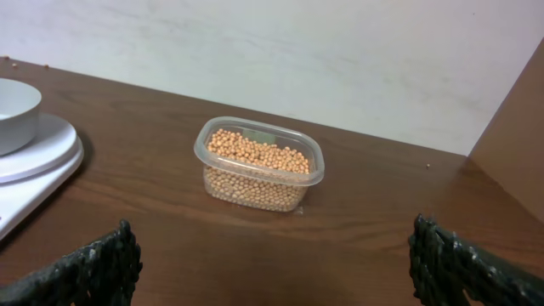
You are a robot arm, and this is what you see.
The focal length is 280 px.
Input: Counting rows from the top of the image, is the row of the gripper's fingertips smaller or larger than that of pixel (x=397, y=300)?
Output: smaller
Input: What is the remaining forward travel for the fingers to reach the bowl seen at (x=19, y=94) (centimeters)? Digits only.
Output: 22.9
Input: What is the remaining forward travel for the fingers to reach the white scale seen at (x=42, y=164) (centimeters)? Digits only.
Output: 17.5
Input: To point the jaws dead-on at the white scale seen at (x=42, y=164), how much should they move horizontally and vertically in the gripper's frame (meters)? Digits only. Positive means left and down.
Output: (0.233, 0.057)
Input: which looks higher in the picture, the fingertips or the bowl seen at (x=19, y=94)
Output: the bowl seen at (x=19, y=94)
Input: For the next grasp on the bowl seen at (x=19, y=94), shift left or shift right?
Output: left
